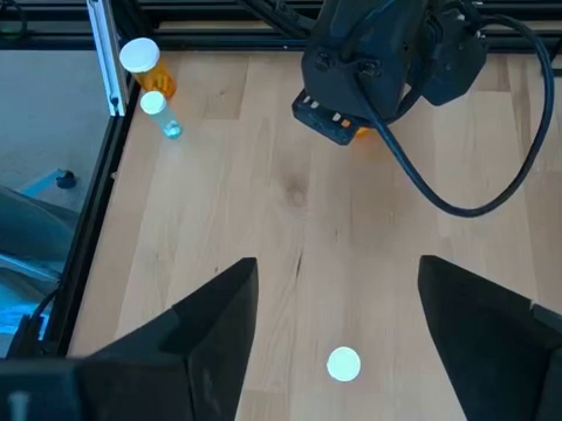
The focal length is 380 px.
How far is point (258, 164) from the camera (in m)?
0.45
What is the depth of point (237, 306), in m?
0.08
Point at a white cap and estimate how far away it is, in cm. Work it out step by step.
Location: (141, 53)
Edge pixels: (126, 68), (153, 42)
Span in pixels = √((153 − 126)² + (68 − 42)²) = 37 px
Physical span ≈ 4.4 cm
Distance from the camera = focal length × physical span / span in pixels = 380 × 4.4 / 37 = 45.2 cm
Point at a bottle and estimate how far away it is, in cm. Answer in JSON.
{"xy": [153, 107], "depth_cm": 41.6}
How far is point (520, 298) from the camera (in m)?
0.08
